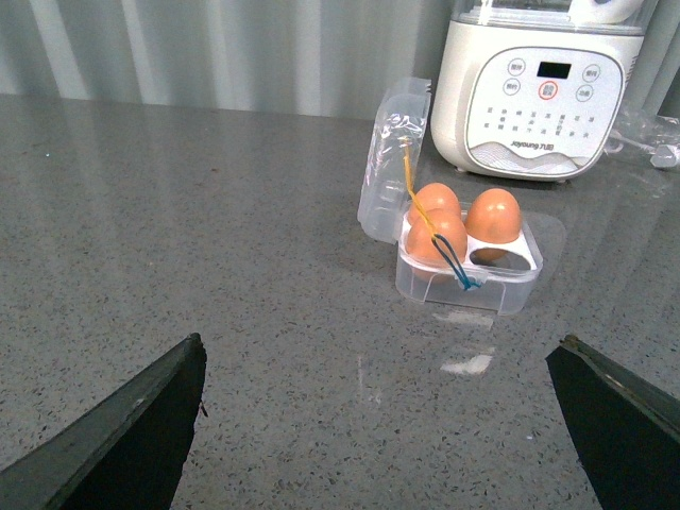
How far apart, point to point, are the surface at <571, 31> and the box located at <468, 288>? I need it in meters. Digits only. 0.316
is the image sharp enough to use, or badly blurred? Sharp enough, no bad blur
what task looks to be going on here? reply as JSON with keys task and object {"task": "probably handling eggs or their open carton with the gripper", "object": "brown eggs in a clear plastic carton"}
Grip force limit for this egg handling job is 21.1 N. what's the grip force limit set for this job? 21.1 N
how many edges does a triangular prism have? A triangular prism has nine edges.
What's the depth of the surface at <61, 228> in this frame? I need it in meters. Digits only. 0.372
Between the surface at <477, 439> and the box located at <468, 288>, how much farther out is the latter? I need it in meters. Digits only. 0.072
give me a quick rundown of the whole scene A speckled dark grey countertop with a small clear plastic egg carton standing open, holding three brown eggs. A white appliance with a button panel sits behind it on the right, against a pale wall. Two dark gripper fingers come in from the bottom corners.
